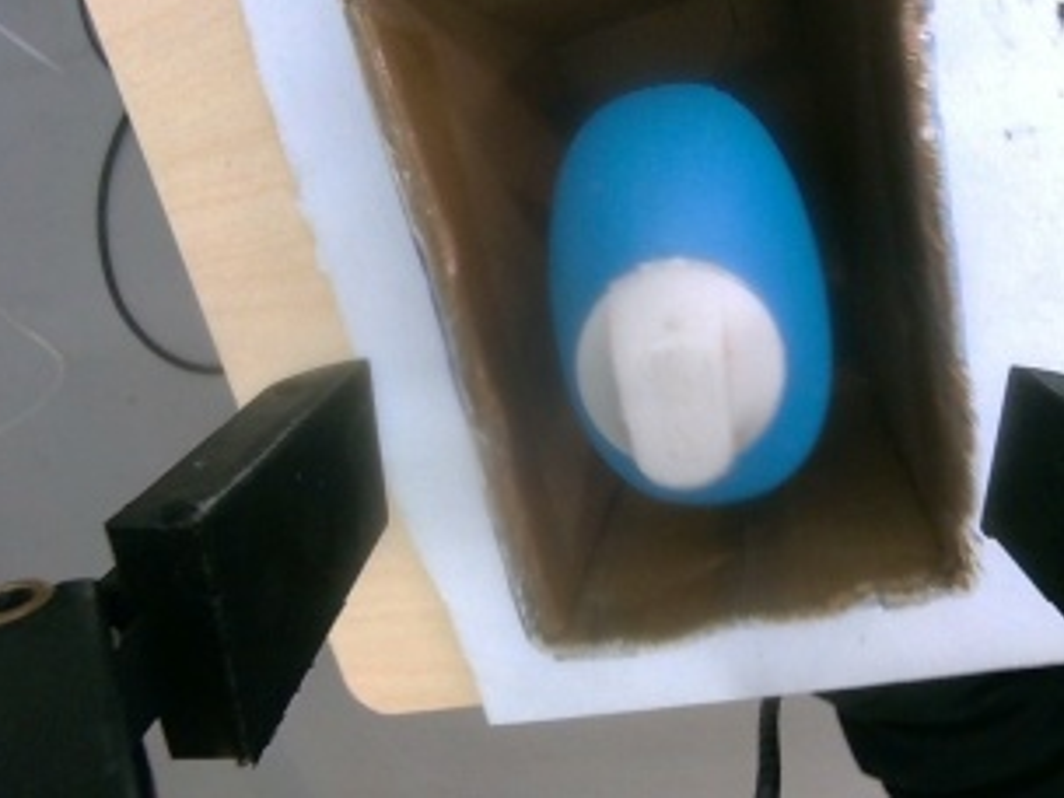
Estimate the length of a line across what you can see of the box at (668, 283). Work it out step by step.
Real span ≈ 9.7 cm
Edge pixels: (439, 308), (947, 253)
Span in pixels = √((947 − 439)² + (308 − 253)²) = 511 px
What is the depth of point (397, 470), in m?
0.352
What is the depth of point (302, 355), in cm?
36.0
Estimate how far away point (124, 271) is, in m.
1.094
